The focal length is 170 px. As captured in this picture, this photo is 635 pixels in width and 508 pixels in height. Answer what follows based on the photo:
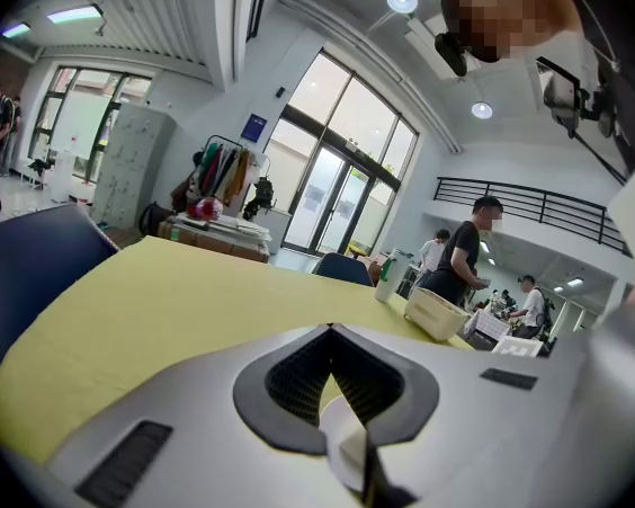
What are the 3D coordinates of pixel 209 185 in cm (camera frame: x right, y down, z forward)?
(-148.8, -92.1, 203.9)

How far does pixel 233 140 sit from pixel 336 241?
9.824 feet

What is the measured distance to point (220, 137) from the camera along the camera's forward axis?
2069 millimetres

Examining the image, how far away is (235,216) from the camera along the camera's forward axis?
271.6 cm

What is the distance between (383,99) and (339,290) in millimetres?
4967

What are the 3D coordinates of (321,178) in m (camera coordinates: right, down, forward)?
(0.075, -1.618, 3.454)

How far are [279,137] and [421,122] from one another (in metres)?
3.90

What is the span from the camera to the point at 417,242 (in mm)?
4839

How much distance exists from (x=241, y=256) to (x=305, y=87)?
3.51 m

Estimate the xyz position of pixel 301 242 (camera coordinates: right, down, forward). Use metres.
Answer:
(-0.365, -0.250, 3.789)

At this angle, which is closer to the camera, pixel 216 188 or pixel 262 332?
pixel 262 332

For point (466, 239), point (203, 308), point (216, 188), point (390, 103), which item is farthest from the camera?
point (390, 103)

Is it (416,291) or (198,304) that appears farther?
(416,291)

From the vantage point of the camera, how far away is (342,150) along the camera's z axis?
10.910ft

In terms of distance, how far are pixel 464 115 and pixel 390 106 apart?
2.62 meters

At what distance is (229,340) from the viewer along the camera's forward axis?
0.26 meters

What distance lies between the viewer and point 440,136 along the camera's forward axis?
3666mm

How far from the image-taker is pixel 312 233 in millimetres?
3816

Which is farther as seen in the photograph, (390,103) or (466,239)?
(390,103)

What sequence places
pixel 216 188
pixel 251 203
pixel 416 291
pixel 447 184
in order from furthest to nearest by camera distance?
pixel 447 184 > pixel 251 203 > pixel 216 188 > pixel 416 291

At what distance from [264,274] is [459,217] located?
5.10m

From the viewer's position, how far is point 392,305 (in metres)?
0.72

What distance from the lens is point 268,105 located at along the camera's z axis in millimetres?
2292
